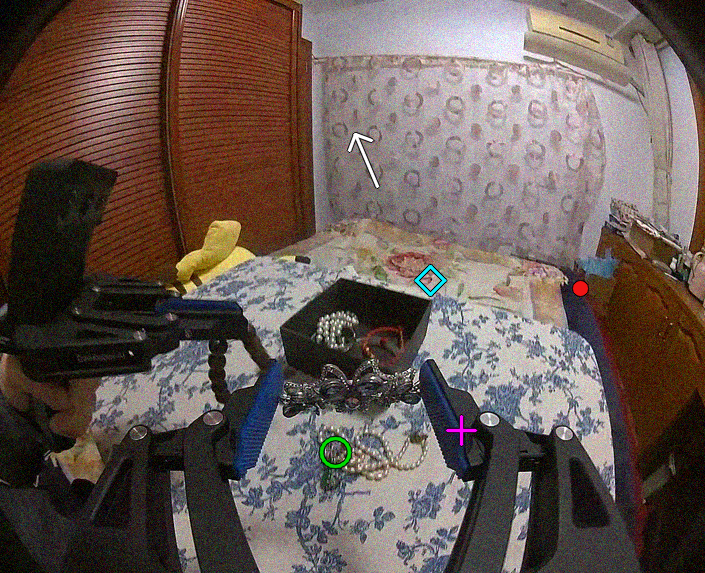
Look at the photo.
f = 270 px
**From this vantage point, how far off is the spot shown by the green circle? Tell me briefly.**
The depth is 0.210 m.

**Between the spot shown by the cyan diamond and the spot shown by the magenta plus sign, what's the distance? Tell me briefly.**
Just about 1.053 m.

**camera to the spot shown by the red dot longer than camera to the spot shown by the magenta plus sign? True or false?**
true

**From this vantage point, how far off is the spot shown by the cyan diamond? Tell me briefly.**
It's 1.078 m away.

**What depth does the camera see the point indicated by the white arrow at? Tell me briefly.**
I'd estimate 1.967 m.

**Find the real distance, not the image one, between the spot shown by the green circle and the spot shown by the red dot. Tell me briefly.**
1.377 m

